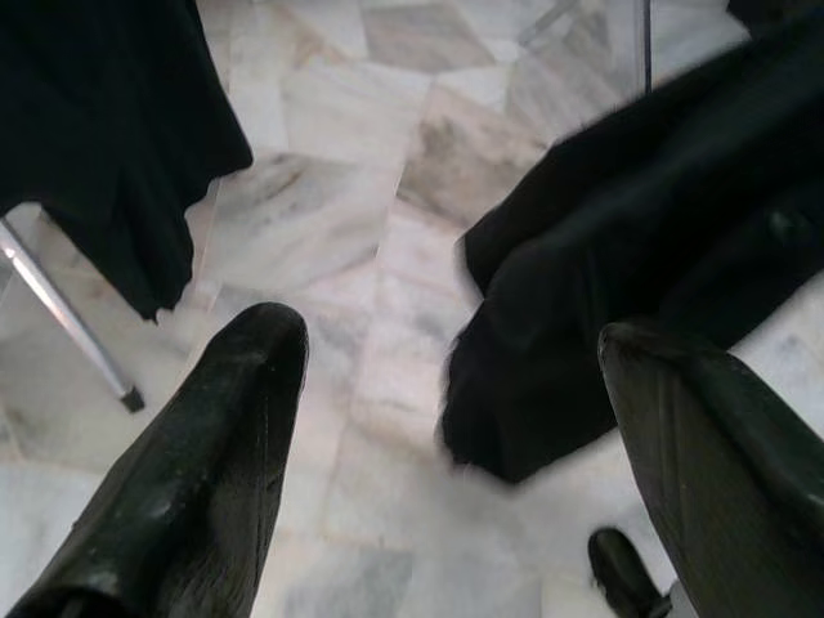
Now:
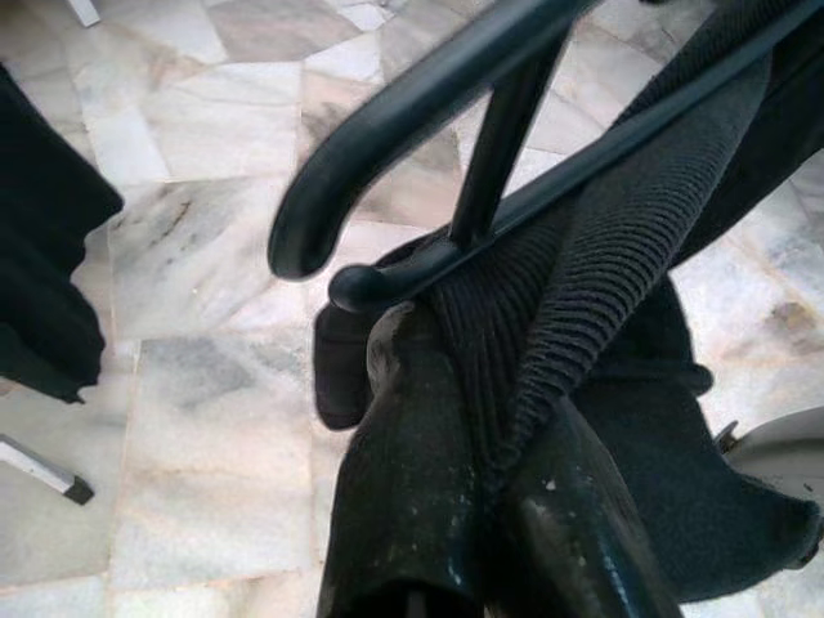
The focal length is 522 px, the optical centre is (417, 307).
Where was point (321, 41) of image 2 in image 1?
[456, 62]
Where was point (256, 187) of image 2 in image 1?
[361, 177]
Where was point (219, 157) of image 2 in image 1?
[336, 142]
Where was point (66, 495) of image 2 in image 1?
[122, 400]
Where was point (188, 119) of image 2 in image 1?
[318, 101]
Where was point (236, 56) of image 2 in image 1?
[376, 56]
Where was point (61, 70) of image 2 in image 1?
[222, 33]
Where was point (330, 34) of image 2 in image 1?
[466, 57]
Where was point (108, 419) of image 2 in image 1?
[174, 345]
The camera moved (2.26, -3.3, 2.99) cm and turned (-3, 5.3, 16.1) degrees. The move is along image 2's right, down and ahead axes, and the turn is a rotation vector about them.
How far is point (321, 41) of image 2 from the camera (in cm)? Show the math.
Match in image 1: (456, 62)
Lens distortion: small
Corrected for the turn = (456, 62) rotated by (3, -5.3, -16.1) degrees = (333, 33)
Parallax in x = 333 - 321 = 12 px
Pixels from centre = 333 - 417 = -84 px
Depth = (focal length * move right - pixels from centre * move ahead) / parallax = (522 * 2.26 - (-84) * 2.99) / 12 = (1179.72 - (-251.16)) / 12 = 1430.88 / 12 = 119.2 cm
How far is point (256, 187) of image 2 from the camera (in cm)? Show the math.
Match in image 1: (361, 177)
Lens distortion: small
Corrected for the turn = (361, 177) rotated by (3, -5.3, -16.1) degrees = (272, 174)
Parallax in x = 272 - 256 = 16 px
Pixels from centre = 272 - 417 = -145 px
Depth = (focal length * move right - pixels from centre * move ahead) / parallax = (522 * 2.26 - (-145) * 2.99) / 16 = (1179.72 - (-433.55)) / 16 = 1613.27 / 16 = 100.8 cm
